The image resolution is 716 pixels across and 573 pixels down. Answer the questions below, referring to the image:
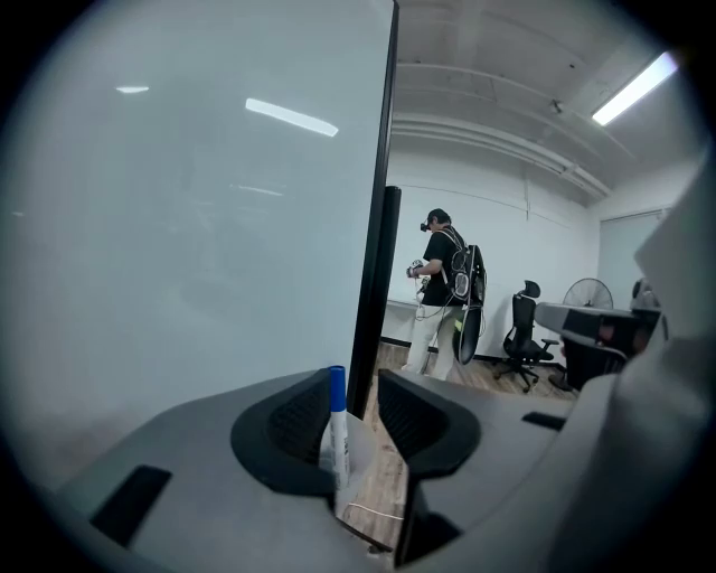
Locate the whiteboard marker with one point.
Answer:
(337, 420)

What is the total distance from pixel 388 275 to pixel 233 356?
162 mm

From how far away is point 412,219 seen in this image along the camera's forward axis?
2115 mm

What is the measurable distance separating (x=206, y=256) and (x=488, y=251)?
8.558ft

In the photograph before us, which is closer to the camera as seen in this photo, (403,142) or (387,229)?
(387,229)

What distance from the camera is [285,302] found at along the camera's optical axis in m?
0.105

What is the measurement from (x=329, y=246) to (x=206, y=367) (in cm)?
11.2

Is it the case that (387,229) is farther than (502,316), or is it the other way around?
(502,316)

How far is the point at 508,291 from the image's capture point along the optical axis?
1.840 meters

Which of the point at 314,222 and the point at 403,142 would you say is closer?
the point at 314,222

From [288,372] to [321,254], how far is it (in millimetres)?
93

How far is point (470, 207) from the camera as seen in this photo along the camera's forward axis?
6.195 feet

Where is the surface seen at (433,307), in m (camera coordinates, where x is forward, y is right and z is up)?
(1.244, 0.602, -0.166)

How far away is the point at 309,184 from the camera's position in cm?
10.0

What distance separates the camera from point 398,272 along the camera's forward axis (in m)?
2.230

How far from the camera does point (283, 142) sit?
77mm

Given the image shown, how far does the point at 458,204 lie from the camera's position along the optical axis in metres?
1.928

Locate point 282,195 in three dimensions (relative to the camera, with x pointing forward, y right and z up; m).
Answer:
(0.087, -0.043, 0.053)
